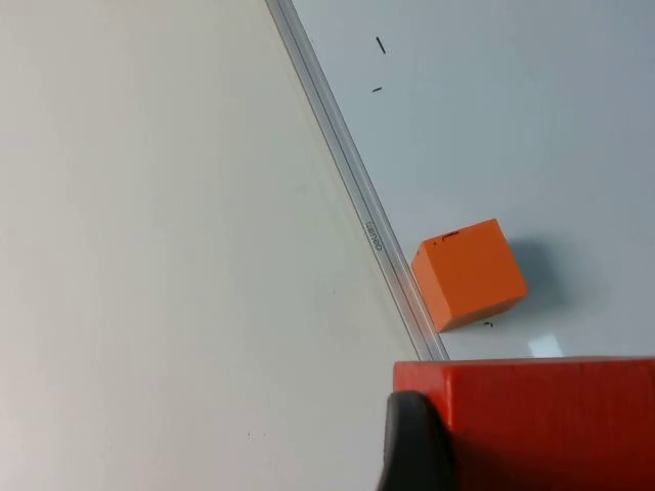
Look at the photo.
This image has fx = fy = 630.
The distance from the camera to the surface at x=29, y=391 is 400 mm.
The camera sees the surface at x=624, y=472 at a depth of 105 mm.
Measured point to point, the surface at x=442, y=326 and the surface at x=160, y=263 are 195 mm apart.
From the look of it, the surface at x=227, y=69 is 486 mm from the camera.
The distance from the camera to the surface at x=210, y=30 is 497 mm.
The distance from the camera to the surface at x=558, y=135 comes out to 473 mm.
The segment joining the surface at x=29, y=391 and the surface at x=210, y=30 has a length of 296 mm.
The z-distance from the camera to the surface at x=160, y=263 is 432 mm.
